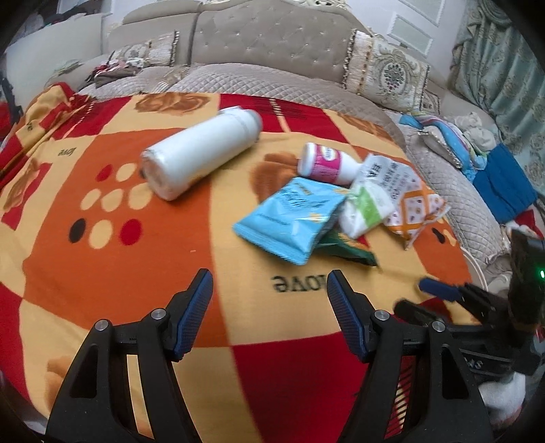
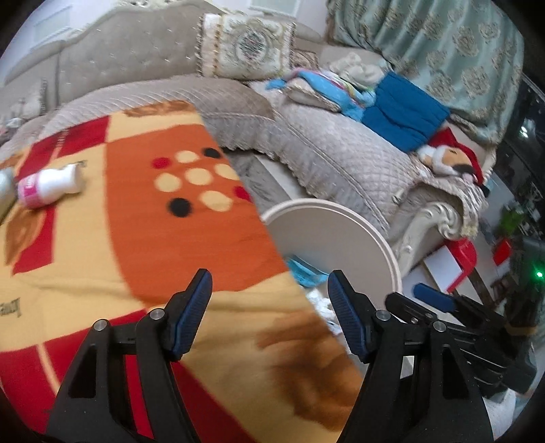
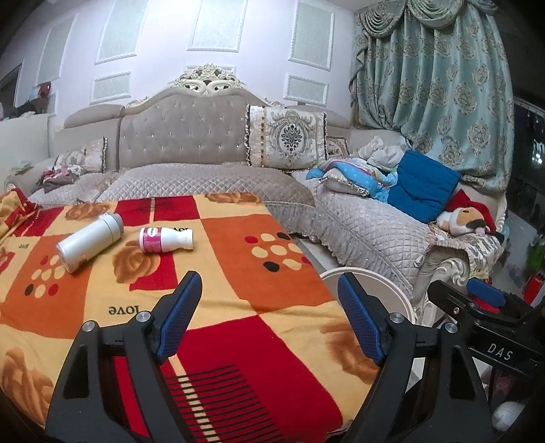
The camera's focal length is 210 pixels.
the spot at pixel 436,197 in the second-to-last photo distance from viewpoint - 47.3 cm
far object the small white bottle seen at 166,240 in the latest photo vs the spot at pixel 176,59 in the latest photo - the spot at pixel 176,59 in the latest photo
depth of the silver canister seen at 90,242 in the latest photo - 30.0 cm
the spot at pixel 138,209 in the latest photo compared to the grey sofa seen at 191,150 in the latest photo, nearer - the spot at pixel 138,209 in the latest photo
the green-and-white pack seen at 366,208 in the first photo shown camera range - 22.4 cm
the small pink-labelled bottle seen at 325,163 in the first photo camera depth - 25.3 cm
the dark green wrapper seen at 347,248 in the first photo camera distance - 18.5 cm
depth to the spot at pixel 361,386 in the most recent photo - 17.8 cm
